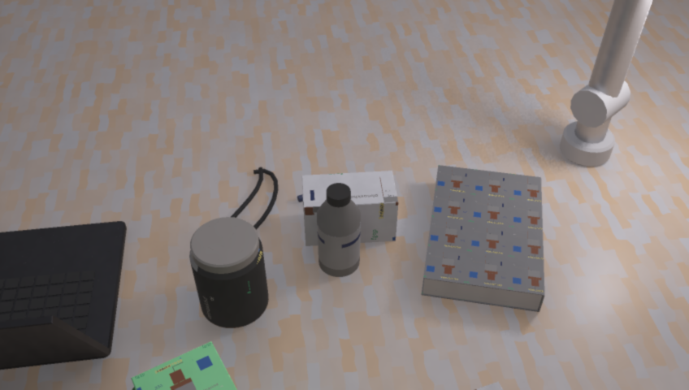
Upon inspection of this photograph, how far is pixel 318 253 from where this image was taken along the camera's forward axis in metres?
0.907

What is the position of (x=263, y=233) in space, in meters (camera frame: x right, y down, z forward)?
(-0.113, 0.054, 0.968)

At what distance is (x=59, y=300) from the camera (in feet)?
2.850

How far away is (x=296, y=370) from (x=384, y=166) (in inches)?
14.93

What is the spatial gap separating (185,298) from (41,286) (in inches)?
7.30

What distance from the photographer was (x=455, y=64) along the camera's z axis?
1.275m

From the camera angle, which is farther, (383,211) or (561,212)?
(561,212)

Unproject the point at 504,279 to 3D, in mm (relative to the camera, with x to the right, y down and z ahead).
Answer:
(200, 105, 865)

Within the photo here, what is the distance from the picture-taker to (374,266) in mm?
925

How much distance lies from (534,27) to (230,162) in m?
0.686

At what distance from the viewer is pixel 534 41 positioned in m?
1.331

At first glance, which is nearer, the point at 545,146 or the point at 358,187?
the point at 358,187

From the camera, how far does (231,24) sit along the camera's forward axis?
4.523ft

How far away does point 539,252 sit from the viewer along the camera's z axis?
89.7 centimetres

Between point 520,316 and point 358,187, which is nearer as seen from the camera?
point 520,316

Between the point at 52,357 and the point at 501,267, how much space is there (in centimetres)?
54.5

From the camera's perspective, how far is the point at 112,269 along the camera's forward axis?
2.973 feet
